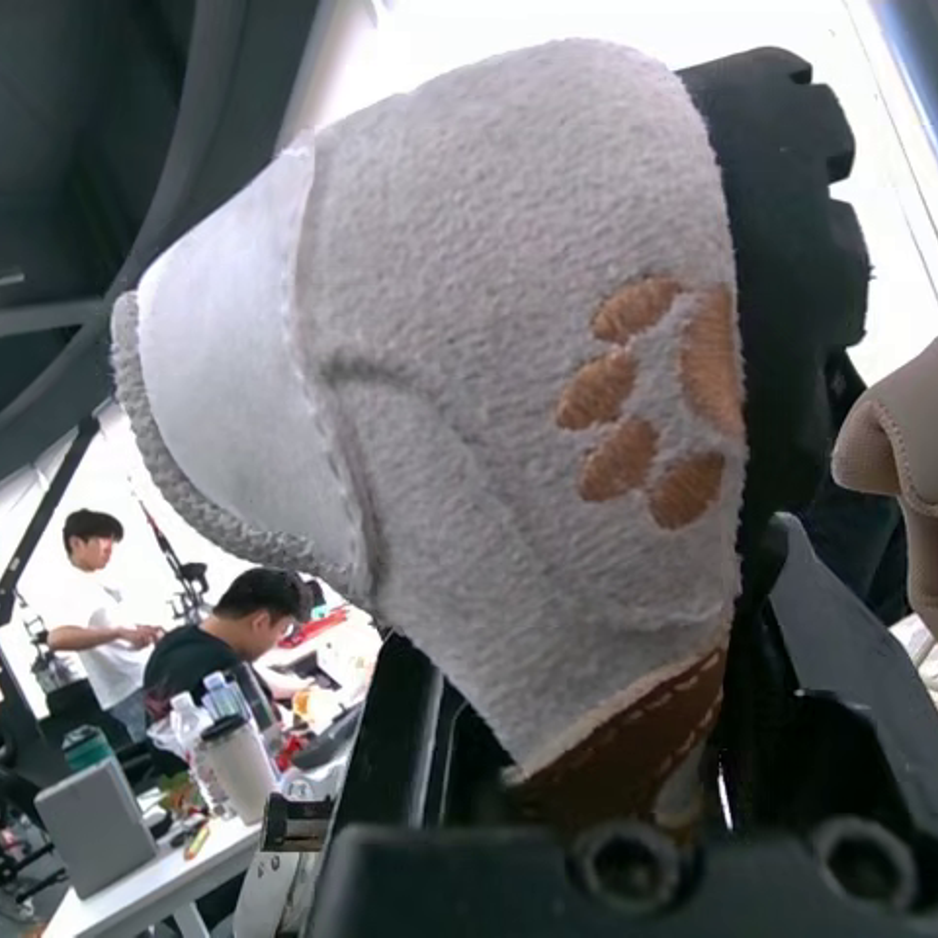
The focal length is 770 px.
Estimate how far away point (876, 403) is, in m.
0.19
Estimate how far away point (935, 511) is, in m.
0.18
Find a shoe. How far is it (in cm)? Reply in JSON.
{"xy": [509, 391], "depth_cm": 5.7}
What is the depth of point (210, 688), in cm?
135.8
